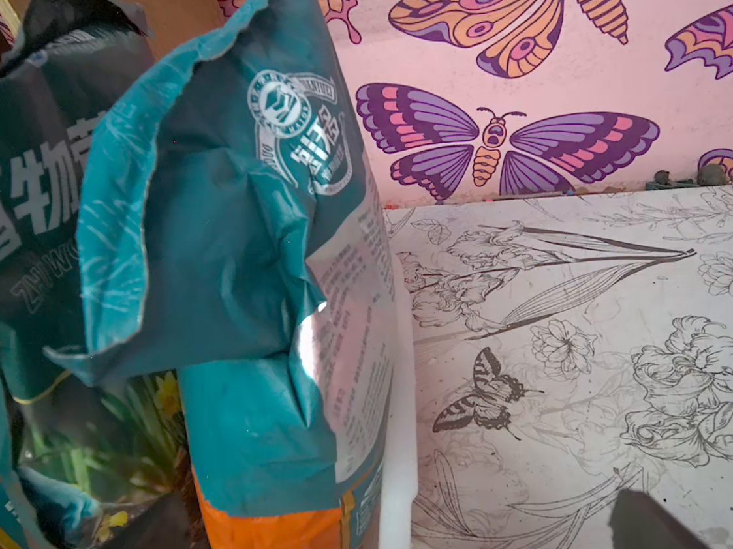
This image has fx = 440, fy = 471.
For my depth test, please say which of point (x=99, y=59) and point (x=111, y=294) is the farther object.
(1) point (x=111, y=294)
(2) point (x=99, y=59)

(2)

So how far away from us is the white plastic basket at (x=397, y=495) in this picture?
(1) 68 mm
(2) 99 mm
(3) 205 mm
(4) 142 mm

(3)

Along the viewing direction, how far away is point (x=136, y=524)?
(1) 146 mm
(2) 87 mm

(2)

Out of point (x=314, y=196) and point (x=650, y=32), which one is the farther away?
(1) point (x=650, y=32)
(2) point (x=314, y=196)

(1)

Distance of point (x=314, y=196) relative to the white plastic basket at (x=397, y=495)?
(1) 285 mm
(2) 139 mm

(2)

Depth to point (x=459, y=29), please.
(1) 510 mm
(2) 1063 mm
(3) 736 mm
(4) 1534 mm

(1)

